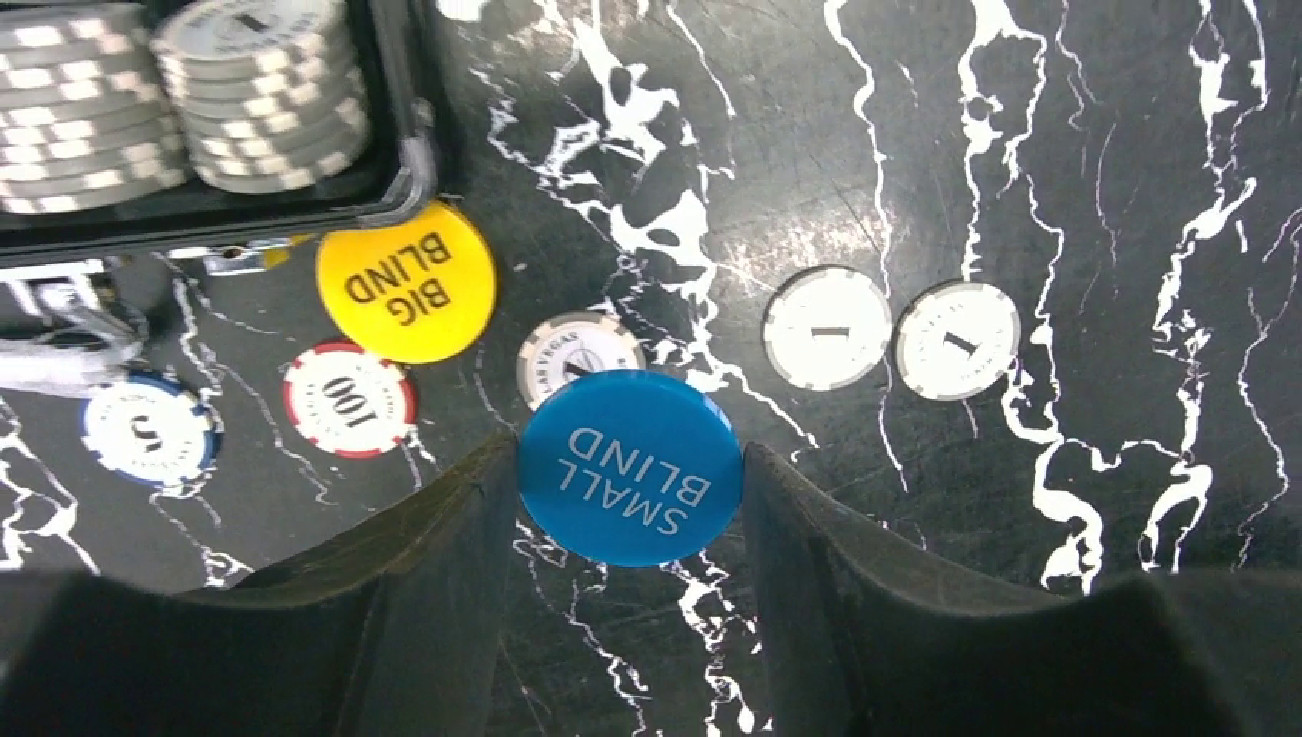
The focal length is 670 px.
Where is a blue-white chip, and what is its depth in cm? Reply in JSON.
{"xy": [149, 432], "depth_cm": 20.8}
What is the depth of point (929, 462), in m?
0.229
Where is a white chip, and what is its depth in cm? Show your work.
Location: (571, 350)
Opposite edges: (516, 373), (628, 331)
Size in the image = sqrt((628 - 516)**2 + (373 - 331)**2) = 120 px
Physical size ~ 3.7 cm
Depth = focal length * physical size / size in the image = 670 * 3.7 / 120 = 20.7 cm
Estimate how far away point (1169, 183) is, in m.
0.194
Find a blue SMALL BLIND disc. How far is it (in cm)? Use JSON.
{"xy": [630, 469], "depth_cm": 14.3}
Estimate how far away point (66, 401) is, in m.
0.205
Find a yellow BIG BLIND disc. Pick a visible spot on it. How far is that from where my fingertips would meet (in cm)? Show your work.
Where the fingertips would meet: at (628, 453), depth ~ 14.9 cm
Yellow BIG BLIND disc: at (407, 283), depth ~ 19.0 cm
Forward = object depth - fingertip depth = 19.0 - 14.9 = 4.1 cm
Right of the fingertips ~ -6.4 cm
Down from the fingertips ~ -4.4 cm
Total distance = sqrt(forward**2 + right**2 + down**2) = sqrt(4.1**2 + (-6.4)**2 + (-4.4)**2) = 8.8 cm
